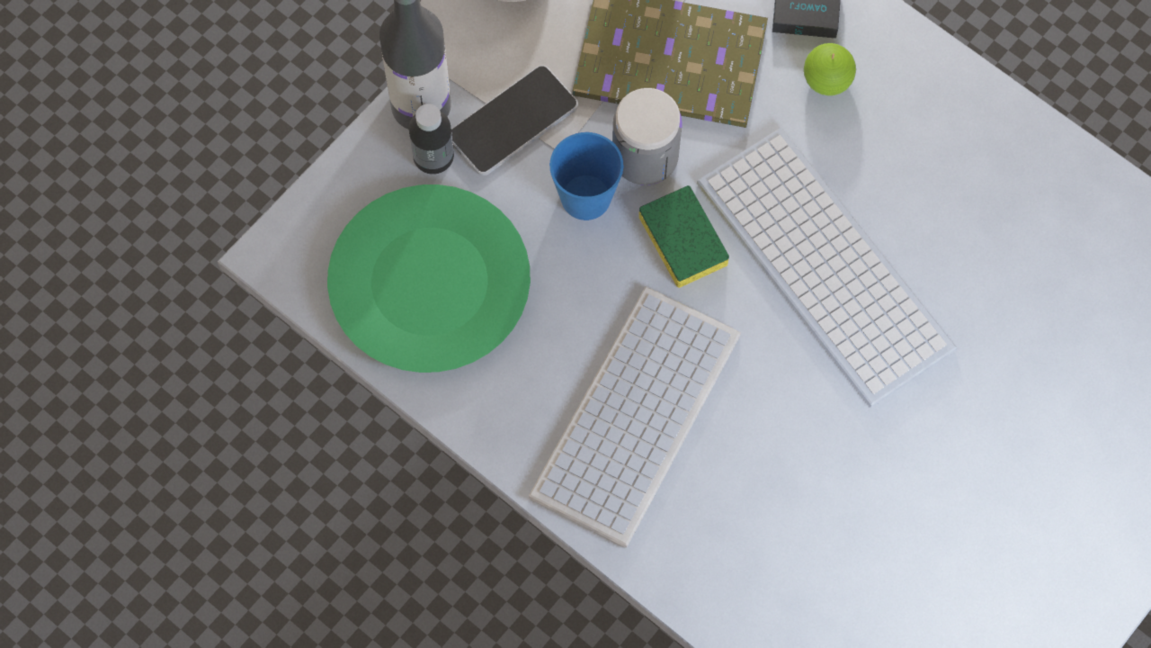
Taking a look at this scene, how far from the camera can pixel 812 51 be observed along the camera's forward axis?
2.828 m

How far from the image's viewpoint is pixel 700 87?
2.847 m

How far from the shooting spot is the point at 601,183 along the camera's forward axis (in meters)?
2.810

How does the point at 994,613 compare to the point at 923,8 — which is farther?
the point at 923,8

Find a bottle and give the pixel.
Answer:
[431,139]

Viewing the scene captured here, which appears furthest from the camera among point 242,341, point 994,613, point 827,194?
point 242,341

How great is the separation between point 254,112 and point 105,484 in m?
0.647

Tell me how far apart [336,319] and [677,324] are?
16.23 inches

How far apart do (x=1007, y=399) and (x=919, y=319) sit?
142 mm

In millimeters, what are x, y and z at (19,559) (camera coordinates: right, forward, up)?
(-822, 3335, -347)

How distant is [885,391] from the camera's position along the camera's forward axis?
2.702 metres

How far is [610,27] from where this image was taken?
2.877 m

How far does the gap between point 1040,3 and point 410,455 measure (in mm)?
1268

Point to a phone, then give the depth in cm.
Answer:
(513,120), 283.4 cm

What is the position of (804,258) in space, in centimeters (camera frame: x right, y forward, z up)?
(28.0, 276.3, 8.0)

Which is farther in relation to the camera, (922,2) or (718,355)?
(922,2)

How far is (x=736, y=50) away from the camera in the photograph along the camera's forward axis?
286.6 centimetres

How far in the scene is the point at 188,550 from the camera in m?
3.341

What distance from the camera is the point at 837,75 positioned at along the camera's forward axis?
280.8 centimetres
